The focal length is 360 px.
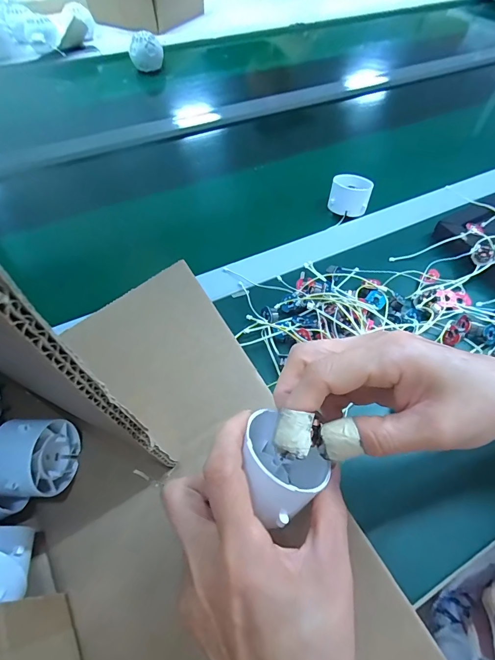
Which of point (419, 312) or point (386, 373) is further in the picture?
point (419, 312)

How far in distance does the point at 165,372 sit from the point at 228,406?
63 mm

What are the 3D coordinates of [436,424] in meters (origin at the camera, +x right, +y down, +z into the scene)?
(0.085, 0.043, 0.164)

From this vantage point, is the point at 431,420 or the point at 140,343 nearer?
the point at 431,420

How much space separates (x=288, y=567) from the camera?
0.16 metres

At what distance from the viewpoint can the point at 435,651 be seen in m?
0.18

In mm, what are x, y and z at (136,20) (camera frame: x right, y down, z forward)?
(-255, -710, 833)

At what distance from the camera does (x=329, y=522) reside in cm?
17.4

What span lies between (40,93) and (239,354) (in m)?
0.80

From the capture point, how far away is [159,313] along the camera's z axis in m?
0.30

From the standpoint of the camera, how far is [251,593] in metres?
0.14

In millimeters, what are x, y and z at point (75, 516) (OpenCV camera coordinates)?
(-119, 128, 250)

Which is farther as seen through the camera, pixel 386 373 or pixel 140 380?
pixel 140 380

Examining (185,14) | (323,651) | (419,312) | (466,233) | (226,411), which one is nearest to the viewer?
(323,651)

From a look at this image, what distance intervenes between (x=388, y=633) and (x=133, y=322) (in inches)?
10.41

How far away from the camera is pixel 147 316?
306 millimetres

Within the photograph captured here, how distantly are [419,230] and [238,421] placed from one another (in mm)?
390

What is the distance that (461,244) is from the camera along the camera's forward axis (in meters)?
0.41

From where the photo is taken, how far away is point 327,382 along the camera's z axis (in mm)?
164

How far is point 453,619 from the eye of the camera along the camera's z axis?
0.26 meters

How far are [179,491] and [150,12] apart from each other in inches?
39.72

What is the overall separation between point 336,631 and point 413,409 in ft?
0.32

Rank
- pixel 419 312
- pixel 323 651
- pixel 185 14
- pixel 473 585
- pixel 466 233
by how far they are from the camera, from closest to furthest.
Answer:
pixel 323 651
pixel 473 585
pixel 419 312
pixel 466 233
pixel 185 14
